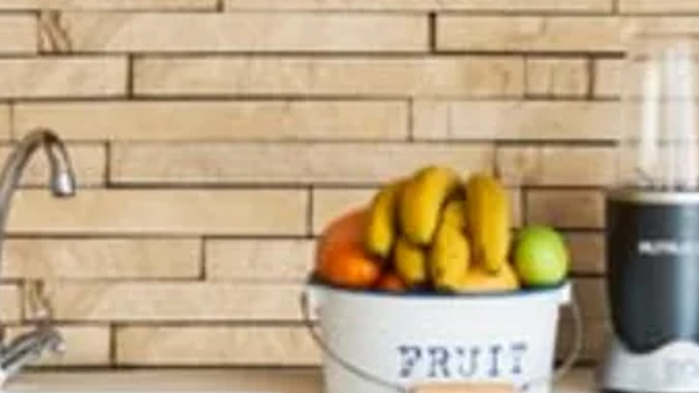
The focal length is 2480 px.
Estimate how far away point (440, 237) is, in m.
2.449
